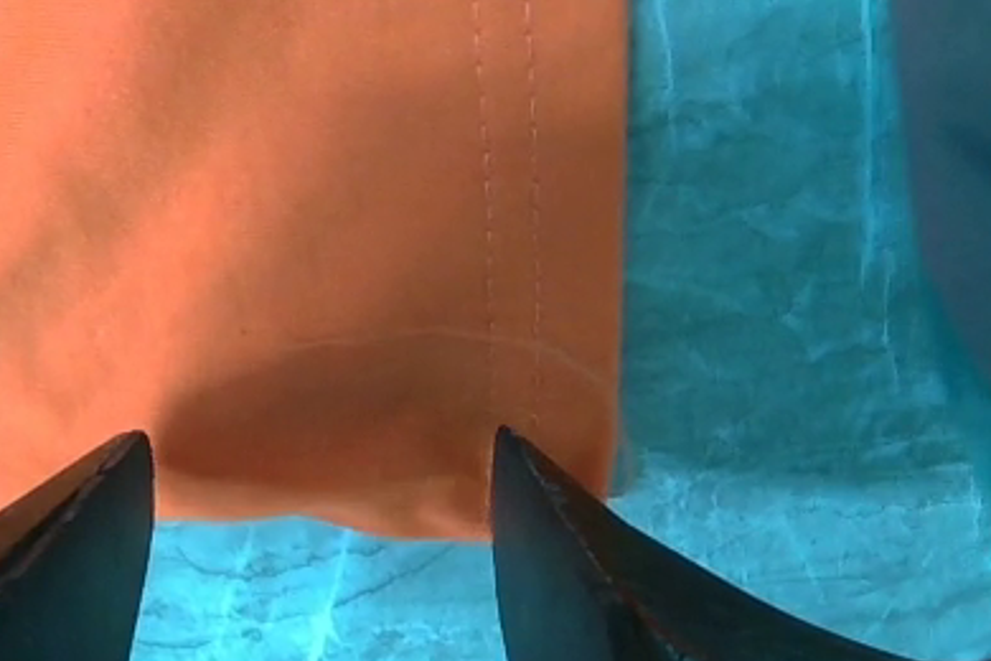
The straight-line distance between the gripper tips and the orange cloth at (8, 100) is 6.7 centimetres.
